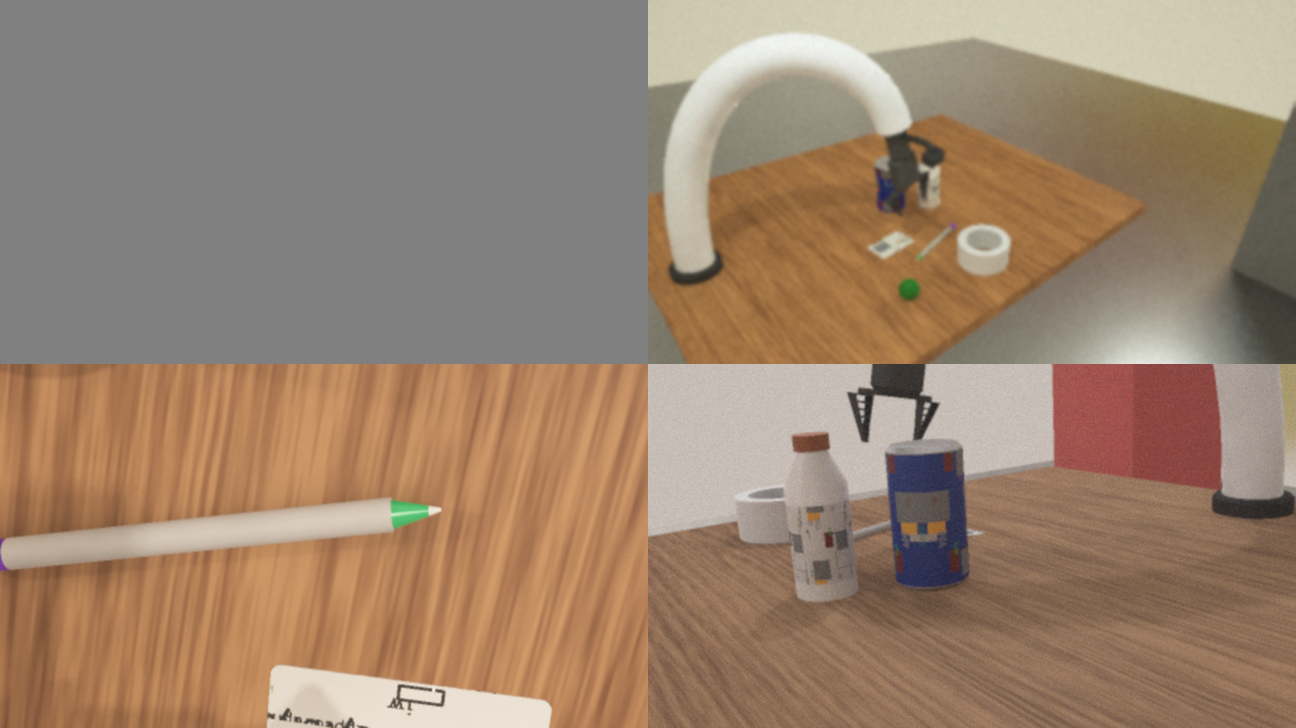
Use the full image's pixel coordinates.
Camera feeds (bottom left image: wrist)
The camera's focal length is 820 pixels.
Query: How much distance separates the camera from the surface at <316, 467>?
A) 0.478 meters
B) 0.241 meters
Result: B) 0.241 meters
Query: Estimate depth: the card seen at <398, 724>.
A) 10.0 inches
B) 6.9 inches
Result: A) 10.0 inches
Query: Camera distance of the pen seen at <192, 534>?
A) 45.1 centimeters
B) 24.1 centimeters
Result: B) 24.1 centimeters
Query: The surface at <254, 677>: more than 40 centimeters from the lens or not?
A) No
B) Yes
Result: A) No
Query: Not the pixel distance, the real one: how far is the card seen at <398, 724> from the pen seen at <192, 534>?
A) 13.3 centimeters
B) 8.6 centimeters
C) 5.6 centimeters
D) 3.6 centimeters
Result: B) 8.6 centimeters
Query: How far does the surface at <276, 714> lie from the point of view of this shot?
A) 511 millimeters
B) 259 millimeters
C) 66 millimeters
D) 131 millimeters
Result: B) 259 millimeters
